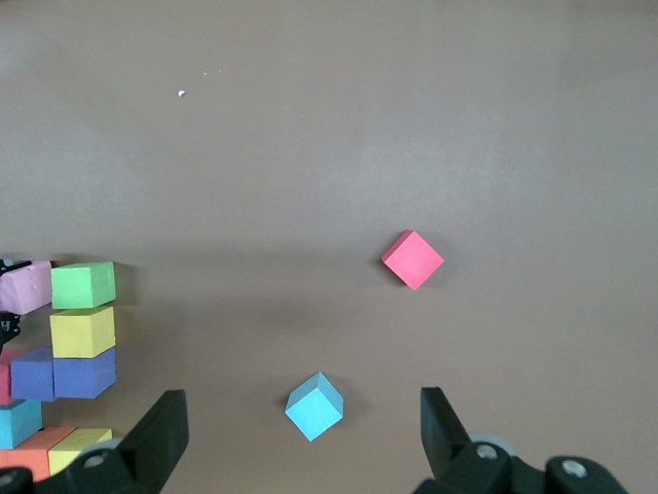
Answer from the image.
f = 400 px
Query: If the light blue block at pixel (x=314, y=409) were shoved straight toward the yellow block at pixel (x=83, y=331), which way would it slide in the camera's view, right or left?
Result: left
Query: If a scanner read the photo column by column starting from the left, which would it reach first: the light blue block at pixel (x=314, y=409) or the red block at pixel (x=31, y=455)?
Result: the red block
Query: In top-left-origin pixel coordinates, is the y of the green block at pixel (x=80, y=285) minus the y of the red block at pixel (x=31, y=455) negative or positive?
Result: negative
